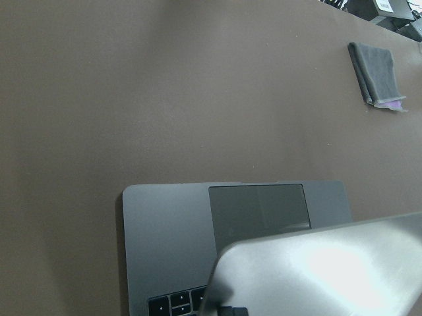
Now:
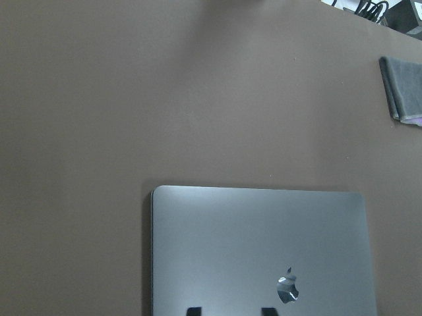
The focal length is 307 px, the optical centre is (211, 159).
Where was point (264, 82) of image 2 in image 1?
[237, 69]
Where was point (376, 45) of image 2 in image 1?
[344, 32]
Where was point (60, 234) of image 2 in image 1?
[17, 249]
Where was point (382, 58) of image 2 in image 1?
[351, 44]
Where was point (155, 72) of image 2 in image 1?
[119, 58]
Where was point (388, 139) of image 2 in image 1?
[364, 124]
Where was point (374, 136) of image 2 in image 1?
[350, 121]
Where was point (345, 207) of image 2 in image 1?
[331, 194]
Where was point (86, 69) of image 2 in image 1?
[38, 56]
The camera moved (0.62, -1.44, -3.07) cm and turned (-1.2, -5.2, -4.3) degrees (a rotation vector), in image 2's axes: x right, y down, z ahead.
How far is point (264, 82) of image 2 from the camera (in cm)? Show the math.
Same point in image 1: (237, 69)
Lens distortion: small
Corrected for the turn = (237, 69) rotated by (1.2, 5.2, 4.3) degrees = (273, 64)
Disparity in y = 64 - 82 = -18 px
Pixels from centre = 64 - 159 = -95 px
Depth = (focal length × move down - pixels from centre × move ahead) / disparity = (307 × (-1.44) - (-95) × (-3.07)) / (-18) = (-442.08 - 291.65) / (-18) = -733.73 / (-18) = 40.8 cm
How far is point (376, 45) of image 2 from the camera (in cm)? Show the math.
Same point in image 1: (344, 32)
Lens distortion: small
Corrected for the turn = (344, 32) rotated by (1.2, 5.2, 4.3) degrees = (390, 30)
Disparity in y = 30 - 45 = -15 px
Pixels from centre = 30 - 159 = -129 px
Depth = (focal length × move down - pixels from centre × move ahead) / disparity = (307 × (-1.44) - (-129) × (-3.07)) / (-15) = (-442.08 - 396.03) / (-15) = -838.11 / (-15) = 55.9 cm
